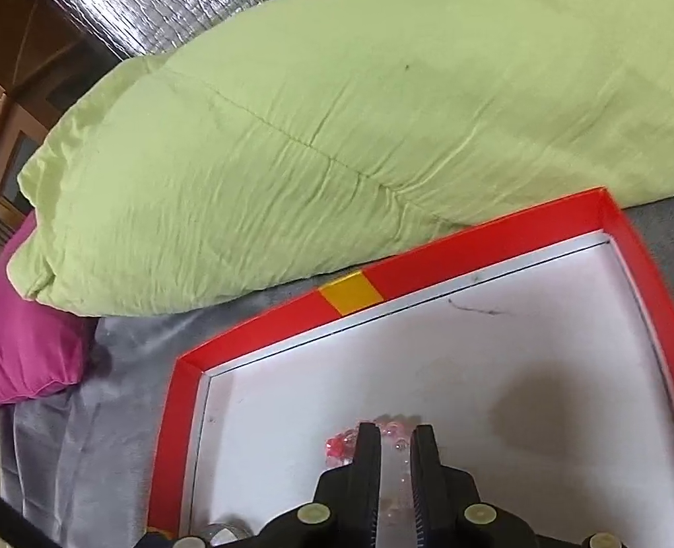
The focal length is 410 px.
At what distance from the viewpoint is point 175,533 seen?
19.7cm

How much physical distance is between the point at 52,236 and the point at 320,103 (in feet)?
0.93

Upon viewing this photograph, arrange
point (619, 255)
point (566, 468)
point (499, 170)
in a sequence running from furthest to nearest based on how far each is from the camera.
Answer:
point (499, 170), point (619, 255), point (566, 468)

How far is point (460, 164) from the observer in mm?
166

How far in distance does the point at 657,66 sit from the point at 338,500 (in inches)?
7.18

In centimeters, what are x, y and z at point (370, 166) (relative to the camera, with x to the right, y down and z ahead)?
(1.4, -4.9, 18.0)

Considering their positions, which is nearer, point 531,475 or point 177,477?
point 531,475

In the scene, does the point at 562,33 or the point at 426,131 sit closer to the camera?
the point at 562,33

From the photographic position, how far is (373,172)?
0.597 feet

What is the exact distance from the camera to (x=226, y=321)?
1.039 ft

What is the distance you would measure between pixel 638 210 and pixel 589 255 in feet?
0.13

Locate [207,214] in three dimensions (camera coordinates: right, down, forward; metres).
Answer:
(-0.074, -0.035, 0.221)

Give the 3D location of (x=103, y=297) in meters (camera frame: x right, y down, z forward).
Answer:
(-0.190, 0.012, 0.290)

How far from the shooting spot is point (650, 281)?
10.3cm

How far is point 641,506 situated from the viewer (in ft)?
0.27

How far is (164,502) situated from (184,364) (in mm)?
92

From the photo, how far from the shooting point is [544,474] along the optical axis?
4.31 inches

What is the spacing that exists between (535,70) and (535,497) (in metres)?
0.16

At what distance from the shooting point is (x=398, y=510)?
13.4 cm

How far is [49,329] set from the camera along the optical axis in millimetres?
417

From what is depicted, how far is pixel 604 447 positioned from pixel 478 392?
0.176 feet

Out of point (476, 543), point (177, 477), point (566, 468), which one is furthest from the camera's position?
point (177, 477)

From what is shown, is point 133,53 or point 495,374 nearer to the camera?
point 495,374
